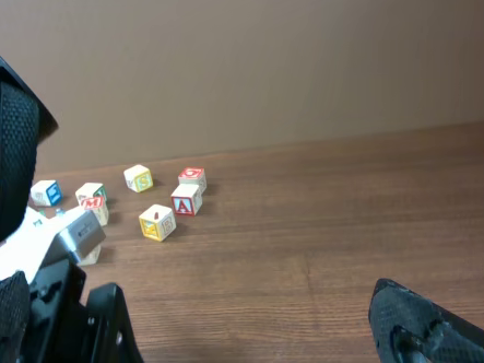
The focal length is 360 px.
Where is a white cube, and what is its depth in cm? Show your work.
Pixel: (157, 222)
Edge pixels: (144, 235), (170, 209)
Size in pixels = sqrt((170 - 144)^2 + (235 - 209)^2) = 37 px
Real size ≈ 4.6 cm
Distance from the camera = focal length * real size / size in pixels = 360 * 4.6 / 37 = 44.8 cm
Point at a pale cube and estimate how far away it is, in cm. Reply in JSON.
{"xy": [139, 176], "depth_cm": 53.7}
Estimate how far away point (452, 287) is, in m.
0.303
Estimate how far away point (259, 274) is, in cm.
35.1
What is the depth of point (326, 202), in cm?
44.4
